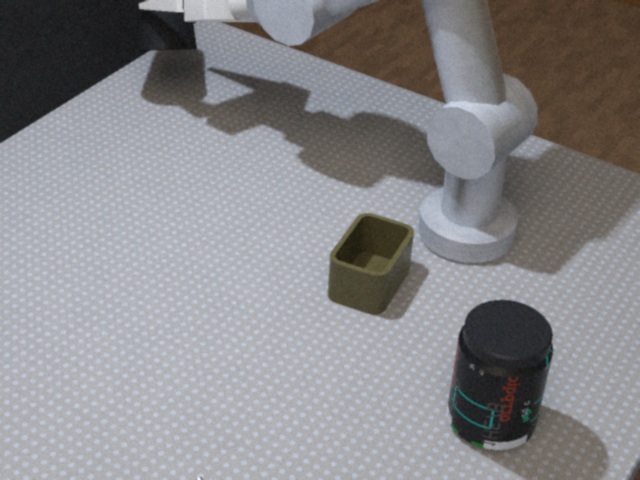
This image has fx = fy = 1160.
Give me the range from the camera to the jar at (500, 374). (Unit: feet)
It's about 3.3 ft away.
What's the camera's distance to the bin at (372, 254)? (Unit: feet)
Roughly 4.3 ft from the viewpoint.
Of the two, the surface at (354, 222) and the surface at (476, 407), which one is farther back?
The more distant is the surface at (354, 222).
